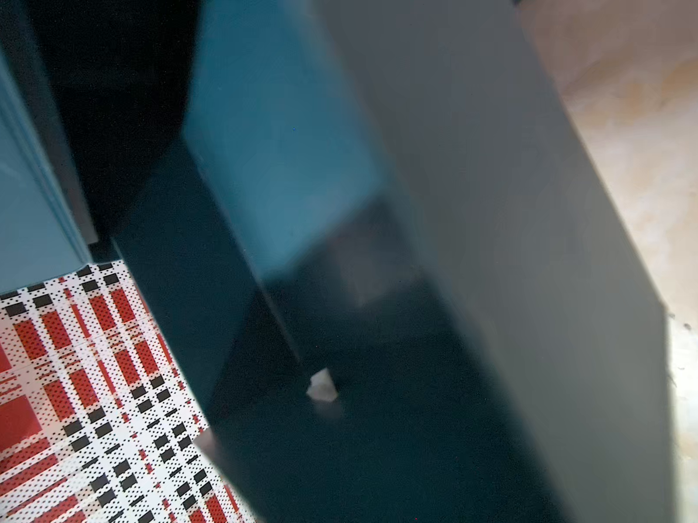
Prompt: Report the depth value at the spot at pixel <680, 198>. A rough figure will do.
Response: ~10 centimetres

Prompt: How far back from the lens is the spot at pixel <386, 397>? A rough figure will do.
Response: ~11 centimetres

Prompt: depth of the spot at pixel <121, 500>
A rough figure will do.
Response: ~61 centimetres

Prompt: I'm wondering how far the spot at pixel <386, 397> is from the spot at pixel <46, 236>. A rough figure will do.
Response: ~14 centimetres

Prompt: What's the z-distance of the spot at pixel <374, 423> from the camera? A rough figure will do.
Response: ~10 centimetres

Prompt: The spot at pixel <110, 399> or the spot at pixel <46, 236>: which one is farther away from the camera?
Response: the spot at pixel <110, 399>

